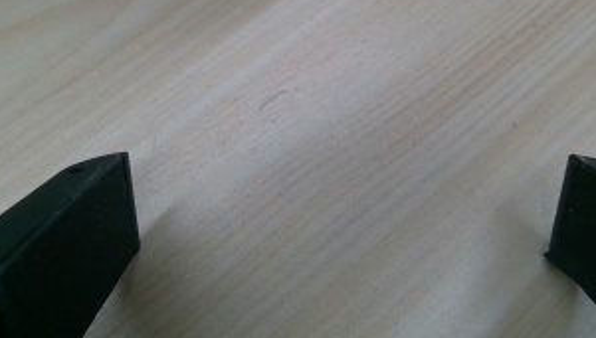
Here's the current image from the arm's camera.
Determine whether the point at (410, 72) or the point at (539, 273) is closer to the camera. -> the point at (539, 273)
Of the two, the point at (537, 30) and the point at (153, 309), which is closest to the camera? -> the point at (153, 309)
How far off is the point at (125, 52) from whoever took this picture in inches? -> 4.8 inches
